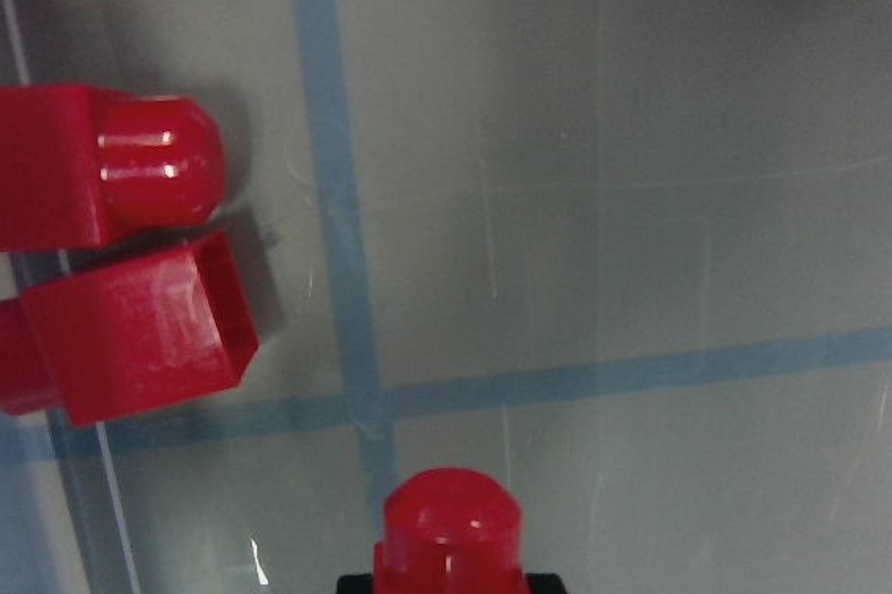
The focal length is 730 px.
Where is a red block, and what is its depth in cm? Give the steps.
Pixel: (60, 166)
Endpoints: (54, 86), (63, 248)
Span in pixels = sqrt((63 - 54)^2 + (248 - 86)^2) = 162 px
Physical span: about 3.1 cm
Depth = focal length * physical span / span in pixels = 730 * 3.1 / 162 = 14.0 cm
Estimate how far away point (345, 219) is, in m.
0.185
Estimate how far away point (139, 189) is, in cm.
14.7
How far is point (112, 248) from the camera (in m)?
0.164
